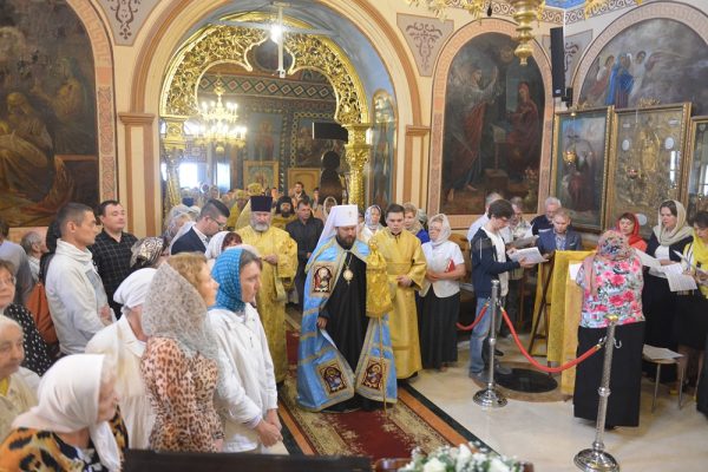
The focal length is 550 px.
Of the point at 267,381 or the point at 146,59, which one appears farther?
the point at 146,59

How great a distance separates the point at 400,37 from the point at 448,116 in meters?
1.57

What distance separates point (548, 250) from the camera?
685 cm

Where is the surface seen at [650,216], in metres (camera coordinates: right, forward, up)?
(4.66, 8.66, 0.31)

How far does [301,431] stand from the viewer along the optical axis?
475 centimetres

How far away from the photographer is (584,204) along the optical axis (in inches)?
386

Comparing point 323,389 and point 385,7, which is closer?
point 323,389

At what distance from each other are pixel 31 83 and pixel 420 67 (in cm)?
574

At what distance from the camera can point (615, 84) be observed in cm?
923

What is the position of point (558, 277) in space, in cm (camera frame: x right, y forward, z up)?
(220, 594, -45)

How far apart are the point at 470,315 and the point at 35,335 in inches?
223

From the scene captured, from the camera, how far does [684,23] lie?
26.6 ft

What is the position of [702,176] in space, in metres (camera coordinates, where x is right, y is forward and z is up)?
(4.90, 7.74, 0.84)

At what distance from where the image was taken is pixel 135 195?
7.67 metres

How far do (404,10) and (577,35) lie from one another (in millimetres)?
3369

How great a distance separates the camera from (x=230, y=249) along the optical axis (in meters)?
2.85

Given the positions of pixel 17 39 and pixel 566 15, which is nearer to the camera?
pixel 17 39

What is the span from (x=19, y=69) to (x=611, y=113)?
345 inches

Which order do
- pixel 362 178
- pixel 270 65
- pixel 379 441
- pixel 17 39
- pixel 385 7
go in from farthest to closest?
pixel 270 65, pixel 362 178, pixel 385 7, pixel 17 39, pixel 379 441

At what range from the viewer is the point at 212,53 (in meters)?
9.65

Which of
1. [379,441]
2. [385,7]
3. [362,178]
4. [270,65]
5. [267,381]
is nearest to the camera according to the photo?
[267,381]

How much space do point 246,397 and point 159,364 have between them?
573mm

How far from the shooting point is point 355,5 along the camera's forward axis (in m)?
8.76
